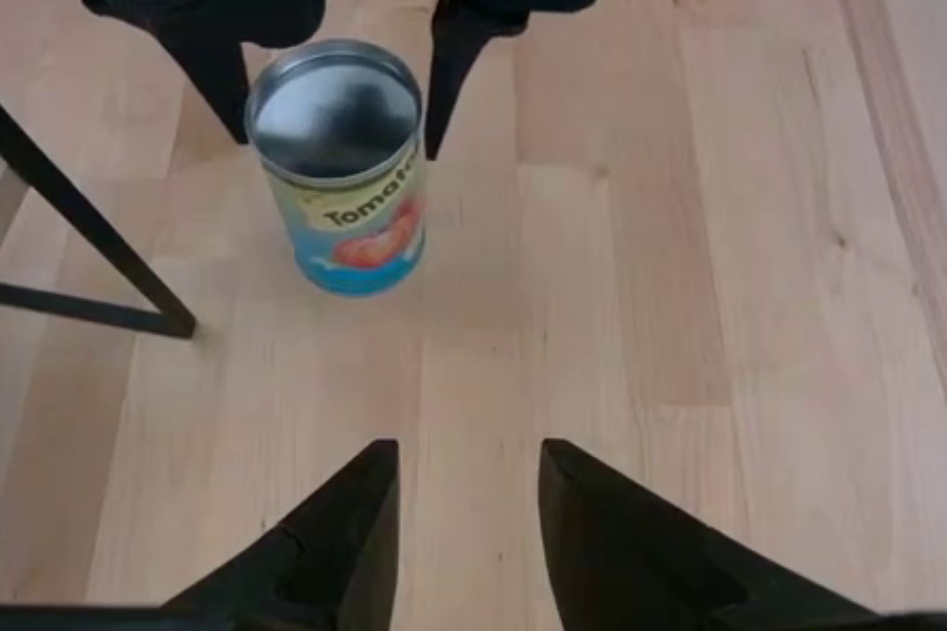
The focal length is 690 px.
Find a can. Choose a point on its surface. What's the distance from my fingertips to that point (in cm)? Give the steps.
Where the fingertips would meet: at (465, 466), depth ≈ 11.0 cm
Can: at (333, 106), depth ≈ 26.2 cm
Ahead = object depth - fingertip depth = 26.2 - 11.0 = 15.2 cm
Right of the fingertips ≈ -3.6 cm
Down from the fingertips ≈ -11.1 cm
Distance = sqrt(ahead^2 + right^2 + down^2) = sqrt(15.2^2 + (-3.6)^2 + (-11.1)^2) = 19.2 cm
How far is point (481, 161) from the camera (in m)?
0.366
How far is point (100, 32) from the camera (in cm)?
41.7
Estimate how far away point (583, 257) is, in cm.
34.2
